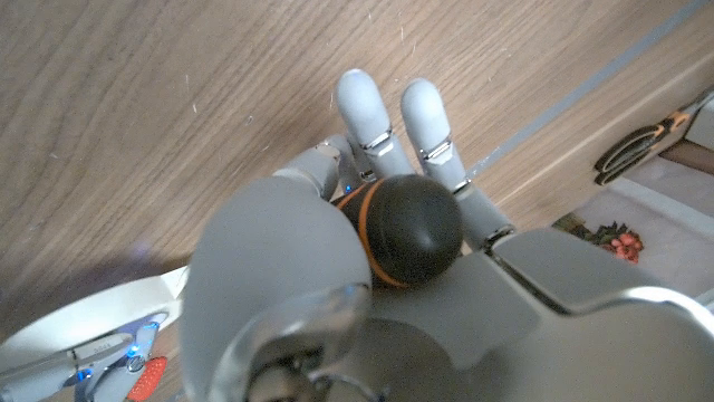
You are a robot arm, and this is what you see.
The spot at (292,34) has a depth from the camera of 15.3 cm.
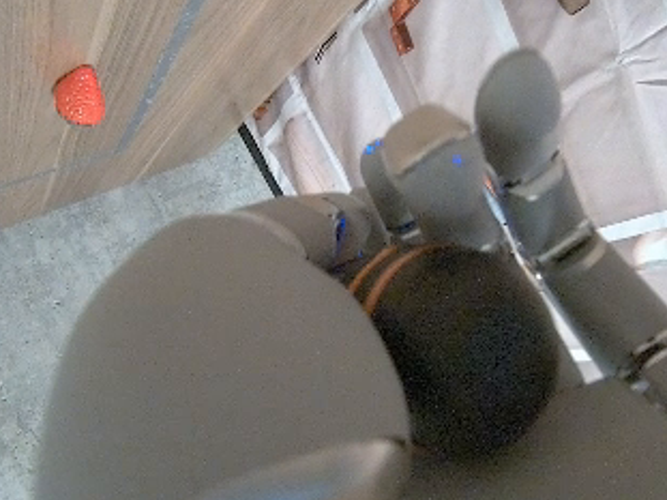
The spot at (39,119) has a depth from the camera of 52.1 cm.
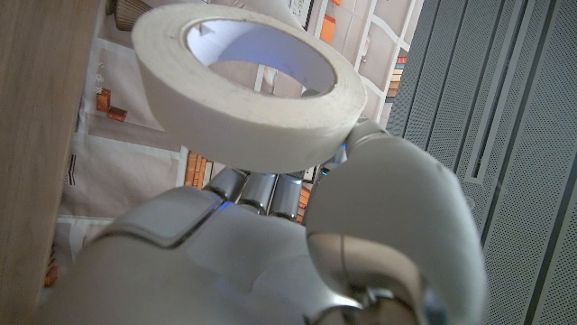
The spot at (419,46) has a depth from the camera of 146.8 cm.
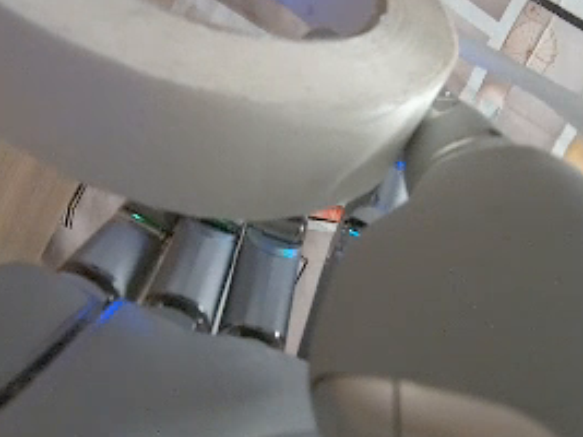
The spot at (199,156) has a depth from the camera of 7.8 cm.
